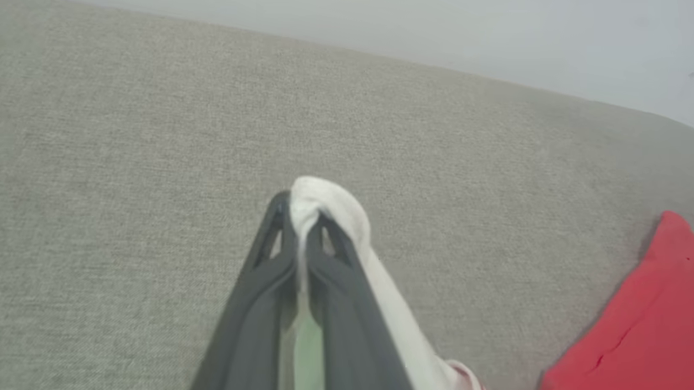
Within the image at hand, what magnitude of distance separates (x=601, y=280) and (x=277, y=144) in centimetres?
22.8

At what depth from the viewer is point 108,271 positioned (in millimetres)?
181

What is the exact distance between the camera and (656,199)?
14.51 inches

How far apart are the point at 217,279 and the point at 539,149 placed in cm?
29.9

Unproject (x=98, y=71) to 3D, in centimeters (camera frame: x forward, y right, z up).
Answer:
(27.3, -17.4, 8.6)

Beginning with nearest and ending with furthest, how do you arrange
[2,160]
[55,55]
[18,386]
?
1. [18,386]
2. [2,160]
3. [55,55]

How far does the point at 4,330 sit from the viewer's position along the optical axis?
0.153 metres

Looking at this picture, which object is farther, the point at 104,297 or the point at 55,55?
the point at 55,55

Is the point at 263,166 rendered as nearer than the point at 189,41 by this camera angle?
Yes

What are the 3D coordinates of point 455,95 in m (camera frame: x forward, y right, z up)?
(0.400, 0.104, 0.097)

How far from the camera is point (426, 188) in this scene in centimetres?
28.3

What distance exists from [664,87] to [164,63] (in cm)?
85.7

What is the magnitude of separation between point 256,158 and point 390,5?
0.404 metres

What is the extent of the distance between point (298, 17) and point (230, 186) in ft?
1.296

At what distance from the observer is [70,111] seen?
0.237 m

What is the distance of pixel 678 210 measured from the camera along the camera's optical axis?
0.369 meters

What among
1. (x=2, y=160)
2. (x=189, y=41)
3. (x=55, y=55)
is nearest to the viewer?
(x=2, y=160)

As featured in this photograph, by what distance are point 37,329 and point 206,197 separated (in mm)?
96

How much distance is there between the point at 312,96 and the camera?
32.6 cm

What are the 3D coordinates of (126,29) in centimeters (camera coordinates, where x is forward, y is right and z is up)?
(32.8, -18.6, 13.9)

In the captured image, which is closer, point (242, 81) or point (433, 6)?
point (242, 81)

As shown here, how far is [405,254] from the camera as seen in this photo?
24.0 cm

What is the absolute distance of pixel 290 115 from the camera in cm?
29.7
